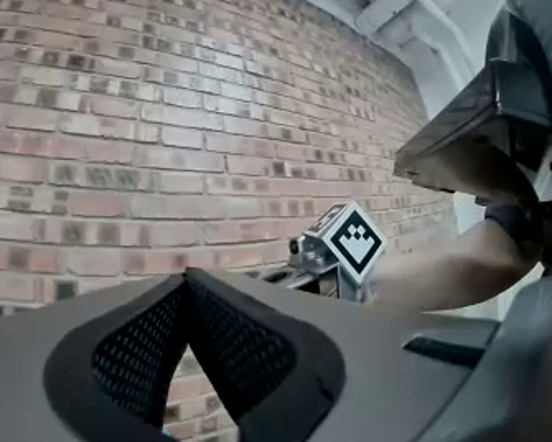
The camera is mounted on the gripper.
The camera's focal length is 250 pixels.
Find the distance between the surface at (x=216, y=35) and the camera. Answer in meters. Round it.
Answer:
I'd say 0.67 m.
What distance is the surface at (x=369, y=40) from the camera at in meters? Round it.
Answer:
Around 1.55 m.
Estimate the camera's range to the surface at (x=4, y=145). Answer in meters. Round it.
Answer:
Approximately 0.29 m.
